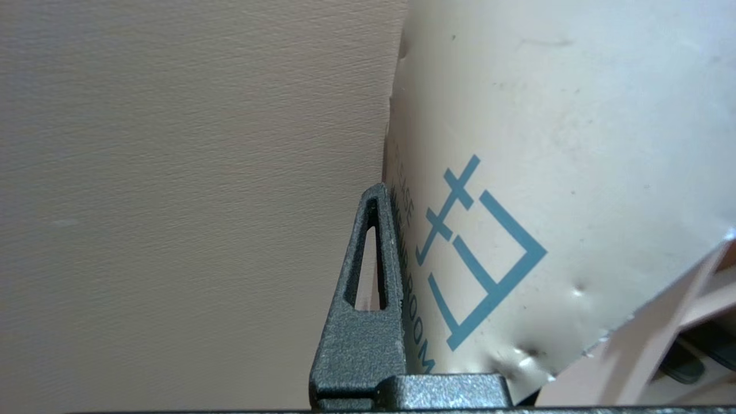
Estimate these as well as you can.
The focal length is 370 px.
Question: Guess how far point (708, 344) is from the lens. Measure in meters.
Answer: ~0.953m

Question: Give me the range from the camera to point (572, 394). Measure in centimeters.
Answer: ~34.2cm

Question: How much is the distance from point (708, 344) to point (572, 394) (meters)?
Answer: ~0.914m

